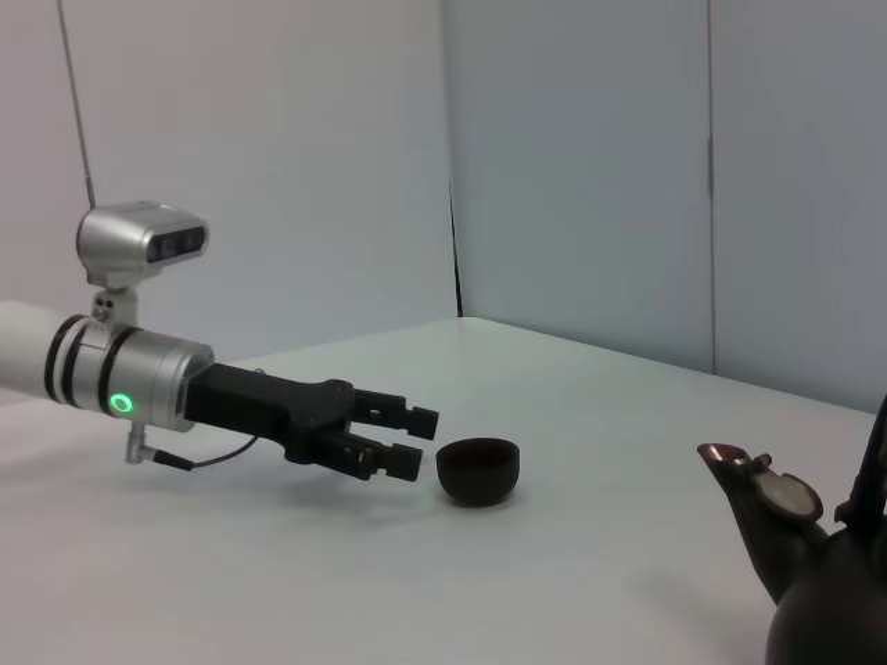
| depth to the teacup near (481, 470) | 49.0 cm |
